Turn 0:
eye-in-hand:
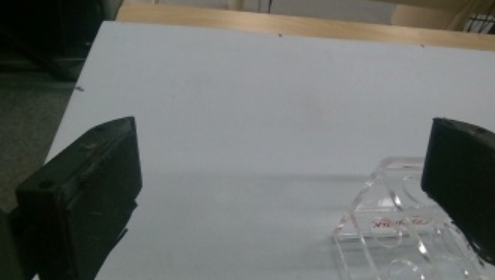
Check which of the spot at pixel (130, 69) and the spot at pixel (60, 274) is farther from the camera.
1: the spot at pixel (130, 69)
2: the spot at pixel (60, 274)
1
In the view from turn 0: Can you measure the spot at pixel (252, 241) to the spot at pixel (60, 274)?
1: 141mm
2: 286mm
1
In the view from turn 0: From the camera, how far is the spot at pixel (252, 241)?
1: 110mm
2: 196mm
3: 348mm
2
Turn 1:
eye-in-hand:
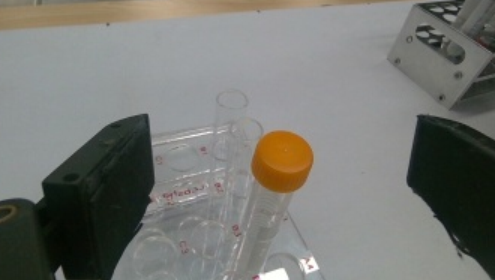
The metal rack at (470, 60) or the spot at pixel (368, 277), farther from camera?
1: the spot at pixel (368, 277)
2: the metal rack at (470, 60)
2
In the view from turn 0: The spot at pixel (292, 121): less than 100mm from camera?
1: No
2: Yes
1
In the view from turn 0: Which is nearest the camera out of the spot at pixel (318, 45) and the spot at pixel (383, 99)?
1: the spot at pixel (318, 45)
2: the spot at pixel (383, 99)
2
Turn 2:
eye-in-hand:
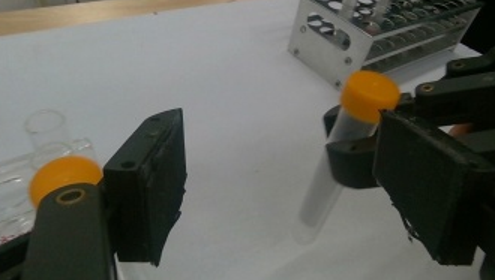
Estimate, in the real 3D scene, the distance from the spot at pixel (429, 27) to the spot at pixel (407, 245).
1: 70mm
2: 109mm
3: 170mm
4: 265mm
4
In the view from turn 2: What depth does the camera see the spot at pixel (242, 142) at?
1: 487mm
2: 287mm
2
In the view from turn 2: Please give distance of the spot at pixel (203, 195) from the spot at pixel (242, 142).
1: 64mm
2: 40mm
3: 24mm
1
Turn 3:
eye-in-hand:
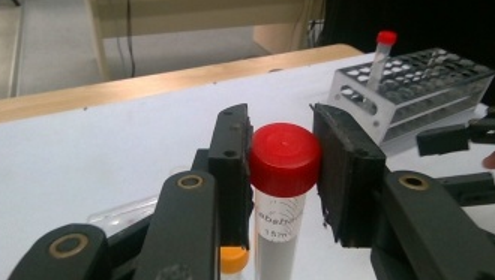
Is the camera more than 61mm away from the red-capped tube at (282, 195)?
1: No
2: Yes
2
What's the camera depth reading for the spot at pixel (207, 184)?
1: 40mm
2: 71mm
2
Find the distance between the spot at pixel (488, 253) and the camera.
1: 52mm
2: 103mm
1
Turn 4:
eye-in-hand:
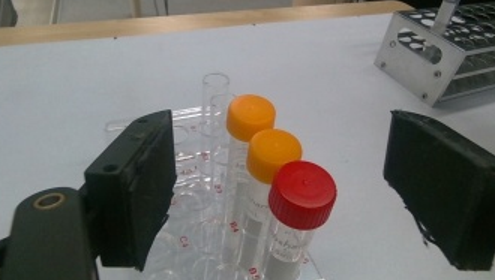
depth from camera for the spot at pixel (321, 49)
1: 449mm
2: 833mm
1
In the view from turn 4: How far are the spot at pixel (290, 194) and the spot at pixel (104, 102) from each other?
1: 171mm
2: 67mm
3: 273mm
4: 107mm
3
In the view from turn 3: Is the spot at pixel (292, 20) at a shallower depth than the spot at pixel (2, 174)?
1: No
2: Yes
1
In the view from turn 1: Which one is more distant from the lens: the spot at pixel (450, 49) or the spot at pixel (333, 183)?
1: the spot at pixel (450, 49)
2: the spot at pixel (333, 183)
1
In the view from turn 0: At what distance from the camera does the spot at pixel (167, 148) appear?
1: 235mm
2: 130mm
1
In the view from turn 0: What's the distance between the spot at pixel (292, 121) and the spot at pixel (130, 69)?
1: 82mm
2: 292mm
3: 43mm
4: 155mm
4
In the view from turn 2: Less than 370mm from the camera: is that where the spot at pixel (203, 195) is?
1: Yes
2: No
1
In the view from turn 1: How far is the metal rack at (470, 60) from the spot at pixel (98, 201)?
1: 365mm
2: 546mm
1
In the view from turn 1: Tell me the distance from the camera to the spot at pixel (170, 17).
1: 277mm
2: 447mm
2
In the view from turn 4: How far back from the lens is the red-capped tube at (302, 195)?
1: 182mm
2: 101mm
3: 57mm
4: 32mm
2
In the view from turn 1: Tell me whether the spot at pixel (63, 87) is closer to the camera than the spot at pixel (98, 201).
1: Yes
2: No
2
